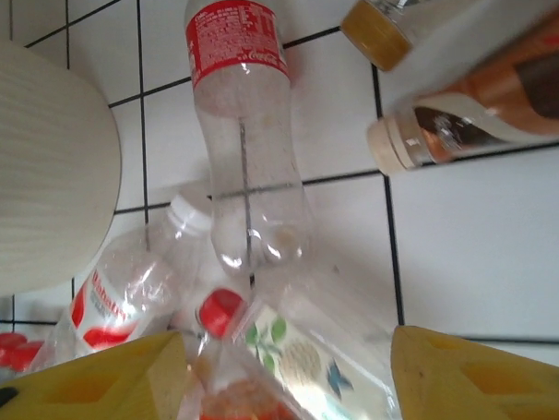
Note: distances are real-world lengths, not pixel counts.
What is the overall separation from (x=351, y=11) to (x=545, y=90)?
0.106m

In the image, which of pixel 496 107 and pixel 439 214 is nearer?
pixel 496 107

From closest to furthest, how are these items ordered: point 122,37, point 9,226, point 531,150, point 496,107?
1. point 496,107
2. point 531,150
3. point 9,226
4. point 122,37

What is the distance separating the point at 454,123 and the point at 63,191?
0.878 feet

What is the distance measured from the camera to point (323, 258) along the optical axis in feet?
0.780

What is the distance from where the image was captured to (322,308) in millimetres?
193

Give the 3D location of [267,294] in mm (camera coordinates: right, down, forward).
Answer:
(-7, 45, 194)

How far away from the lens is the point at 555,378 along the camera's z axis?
0.062 meters

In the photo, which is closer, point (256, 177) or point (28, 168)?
point (256, 177)

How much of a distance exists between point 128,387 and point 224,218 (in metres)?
0.145

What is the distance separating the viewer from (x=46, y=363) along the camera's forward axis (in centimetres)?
26.4

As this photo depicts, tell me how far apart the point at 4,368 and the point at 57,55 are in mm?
317

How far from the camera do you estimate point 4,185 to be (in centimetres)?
23.4

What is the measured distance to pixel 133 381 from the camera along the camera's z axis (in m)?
0.065

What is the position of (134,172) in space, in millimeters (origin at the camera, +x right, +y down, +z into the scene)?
(-127, -33, 317)

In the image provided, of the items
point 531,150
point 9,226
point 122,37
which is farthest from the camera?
point 122,37

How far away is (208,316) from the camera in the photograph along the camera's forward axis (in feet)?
0.729

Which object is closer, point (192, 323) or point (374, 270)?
point (374, 270)

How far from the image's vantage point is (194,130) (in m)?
0.291

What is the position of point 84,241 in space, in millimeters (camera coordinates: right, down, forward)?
(-165, 27, 306)

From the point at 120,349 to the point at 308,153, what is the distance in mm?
190

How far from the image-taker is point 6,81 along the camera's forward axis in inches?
9.59

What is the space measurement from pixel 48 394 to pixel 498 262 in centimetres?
20.6
